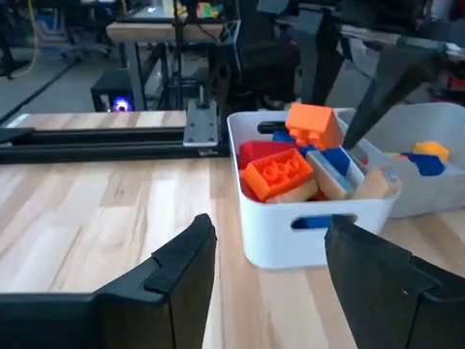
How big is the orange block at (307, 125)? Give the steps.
Real size ~ 4.3 cm
Opposite edges: (286, 123), (340, 130)
Size in the image = sqrt((340 - 286)**2 + (130 - 123)**2) = 54 px
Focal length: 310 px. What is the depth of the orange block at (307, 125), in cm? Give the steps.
Depth = focal length * real size / size in the image = 310 * 4.3 / 54 = 24.7 cm
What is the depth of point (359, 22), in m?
0.224
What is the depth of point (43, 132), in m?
0.490
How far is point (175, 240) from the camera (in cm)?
8.4
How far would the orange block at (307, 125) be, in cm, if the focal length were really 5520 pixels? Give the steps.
Depth = focal length * real size / size in the image = 5520 * 4.3 / 54 = 439.6 cm
